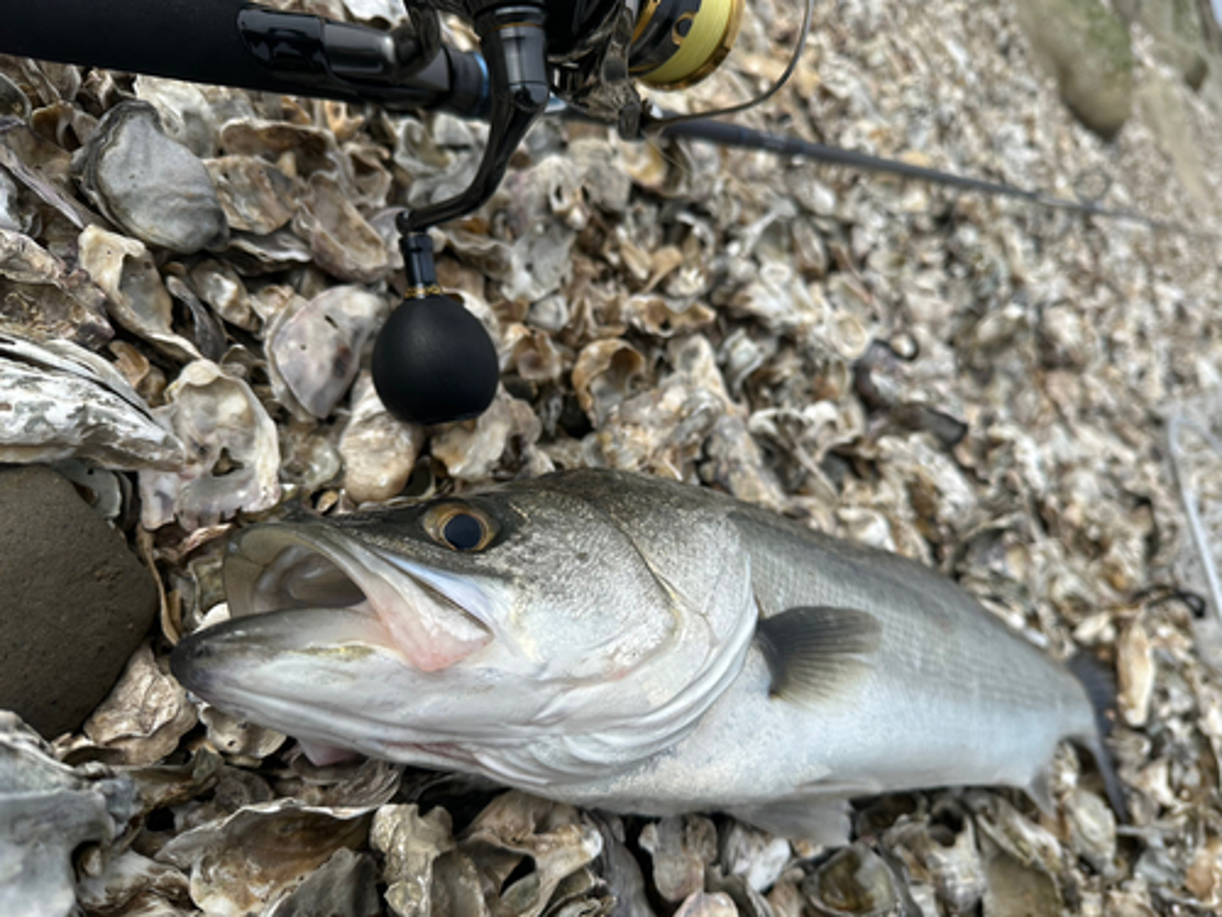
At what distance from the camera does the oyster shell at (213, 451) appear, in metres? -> The oyster shell at (213, 451) sits about 0.335 metres away.
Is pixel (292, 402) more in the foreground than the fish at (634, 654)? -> No
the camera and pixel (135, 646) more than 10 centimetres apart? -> Yes
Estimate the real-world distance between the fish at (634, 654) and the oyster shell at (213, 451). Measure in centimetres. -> Best guess: 16.4 centimetres.
